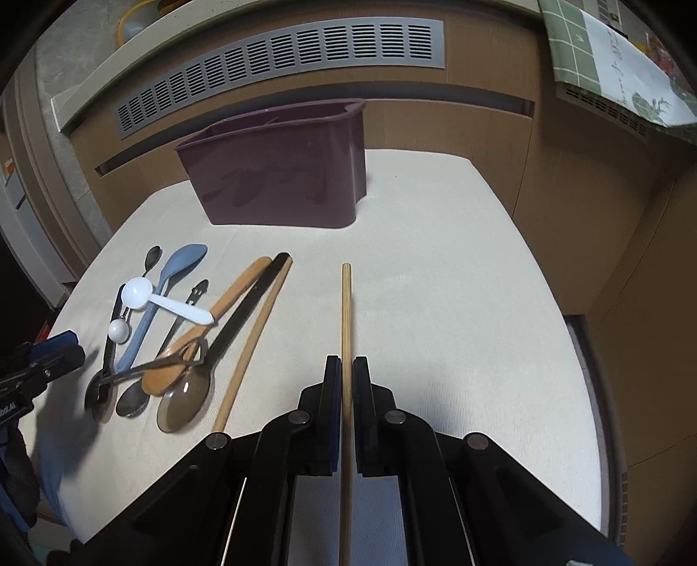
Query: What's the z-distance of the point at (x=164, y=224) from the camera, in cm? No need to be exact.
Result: Somewhere near 31 cm.
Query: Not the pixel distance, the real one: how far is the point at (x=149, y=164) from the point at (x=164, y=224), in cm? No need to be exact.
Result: Around 22 cm, point to point.
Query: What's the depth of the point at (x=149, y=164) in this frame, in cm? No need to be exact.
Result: About 38 cm.
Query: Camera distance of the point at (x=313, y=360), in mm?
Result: Close to 157 mm.
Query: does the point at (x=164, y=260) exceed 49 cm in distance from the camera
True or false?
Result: False.
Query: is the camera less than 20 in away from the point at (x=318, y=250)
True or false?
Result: True.
